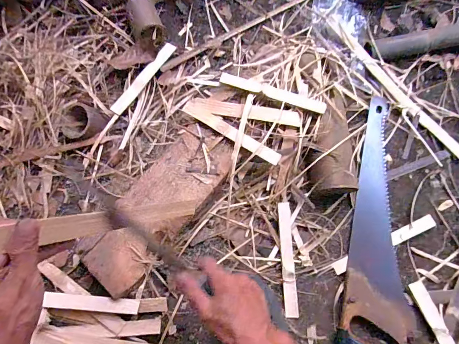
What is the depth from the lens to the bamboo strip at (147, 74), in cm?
68.1
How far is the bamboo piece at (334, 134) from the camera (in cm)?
60.8
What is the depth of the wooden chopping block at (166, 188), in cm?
59.0
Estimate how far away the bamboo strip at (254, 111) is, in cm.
60.1
